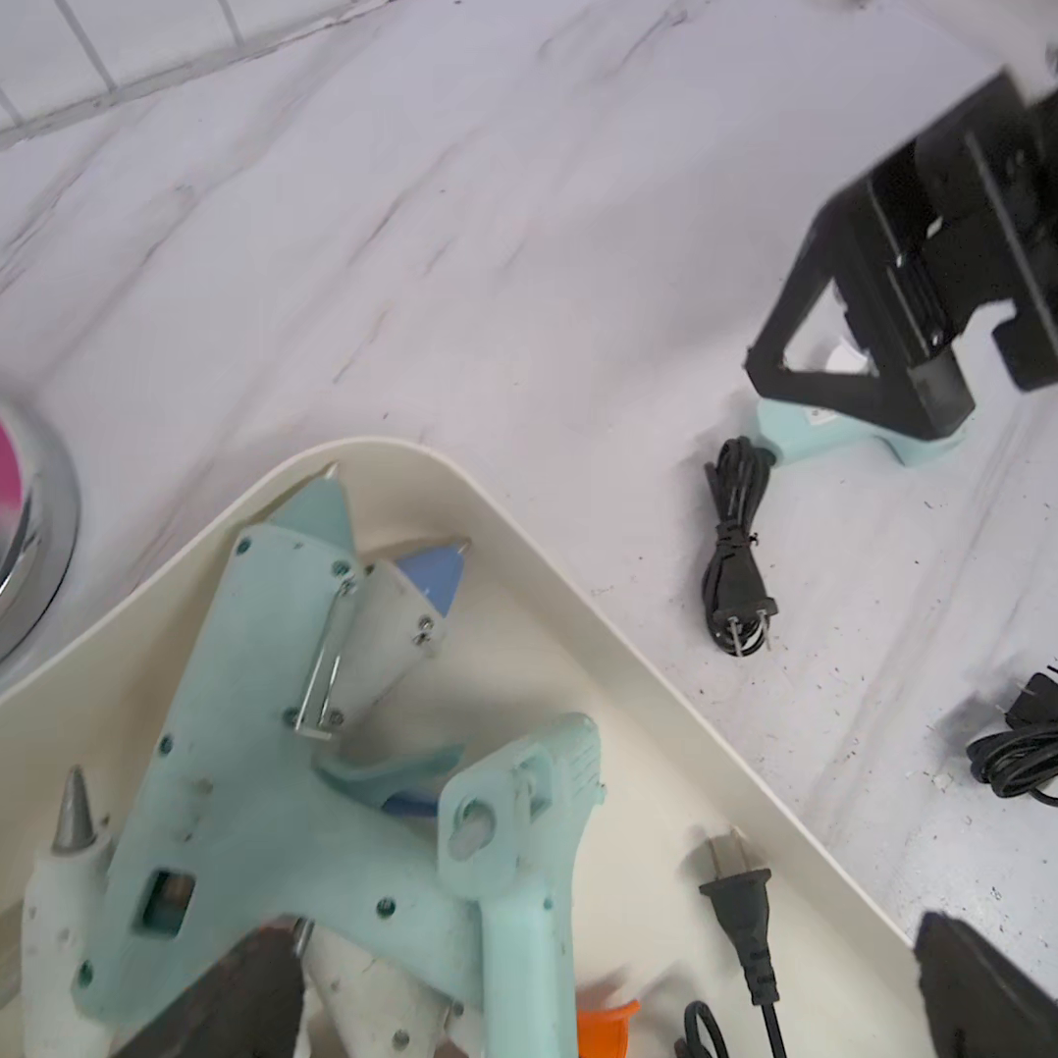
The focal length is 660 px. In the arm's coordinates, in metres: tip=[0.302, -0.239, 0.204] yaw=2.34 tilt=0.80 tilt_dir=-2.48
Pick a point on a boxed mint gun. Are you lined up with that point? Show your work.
Boxed mint gun: pixel (250, 801)
Where the gripper would land if lowered straight down: (552, 878)
Offset right in the picture ~ -0.089 m
Offset up in the picture ~ 0.021 m
Picture right, in the arm's axes = (cos(yaw), sin(yaw)) = (cos(2.34), sin(2.34)) = (-0.696, 0.718)
Picture up, in the arm's axes = (-sin(yaw), cos(yaw)) = (-0.718, -0.696)
Move = offset right * picture right + offset up * picture up = -0.089 * (-0.696, 0.718) + 0.021 * (-0.718, -0.696) = (0.047, -0.079) m
New position = tip + move = (0.302, -0.239) + (0.047, -0.079) = (0.349, -0.318) m
Distance to move = sqrt(0.047**2 + (-0.079)**2) = 0.092 m
Lined up (within 0.02 m)? 0.092 >= 0.02, so no
